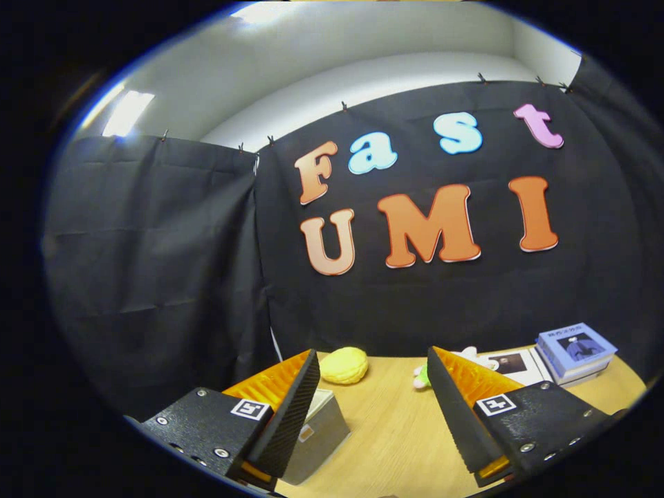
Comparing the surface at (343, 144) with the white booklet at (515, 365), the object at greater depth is the surface at (343, 144).
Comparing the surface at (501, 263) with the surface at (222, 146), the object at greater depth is the surface at (222, 146).
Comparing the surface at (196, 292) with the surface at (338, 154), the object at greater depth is the surface at (338, 154).
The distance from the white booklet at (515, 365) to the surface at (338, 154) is 118 cm.
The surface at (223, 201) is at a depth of 116 cm.
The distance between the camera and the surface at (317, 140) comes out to 113 cm.
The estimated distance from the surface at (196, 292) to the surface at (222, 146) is 105 cm.
